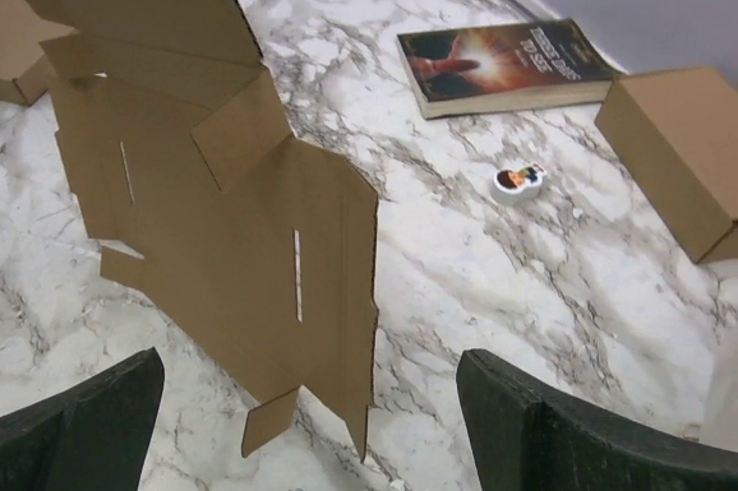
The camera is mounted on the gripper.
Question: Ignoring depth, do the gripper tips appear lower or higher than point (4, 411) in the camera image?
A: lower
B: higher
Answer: B

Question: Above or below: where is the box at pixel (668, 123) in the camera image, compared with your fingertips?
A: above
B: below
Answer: A

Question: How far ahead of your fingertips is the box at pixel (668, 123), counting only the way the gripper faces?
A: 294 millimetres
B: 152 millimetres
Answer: A

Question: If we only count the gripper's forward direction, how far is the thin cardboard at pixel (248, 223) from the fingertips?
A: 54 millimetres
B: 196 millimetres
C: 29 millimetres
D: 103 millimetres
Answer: D

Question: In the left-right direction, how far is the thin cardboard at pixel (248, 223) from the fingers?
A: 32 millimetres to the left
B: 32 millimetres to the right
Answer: A

